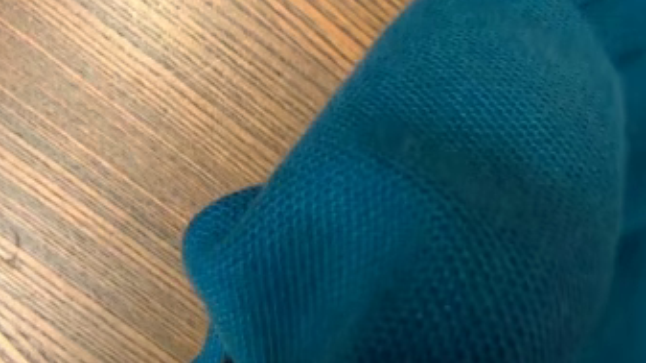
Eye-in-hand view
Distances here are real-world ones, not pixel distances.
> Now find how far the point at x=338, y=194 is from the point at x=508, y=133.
29mm.
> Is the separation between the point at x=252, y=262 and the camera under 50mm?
No.
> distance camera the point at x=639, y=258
170mm.
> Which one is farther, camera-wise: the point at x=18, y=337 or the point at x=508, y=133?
The point at x=18, y=337.
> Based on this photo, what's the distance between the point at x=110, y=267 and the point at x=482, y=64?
129mm.
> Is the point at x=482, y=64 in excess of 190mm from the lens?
No.
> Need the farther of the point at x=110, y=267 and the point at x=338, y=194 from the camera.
The point at x=110, y=267.
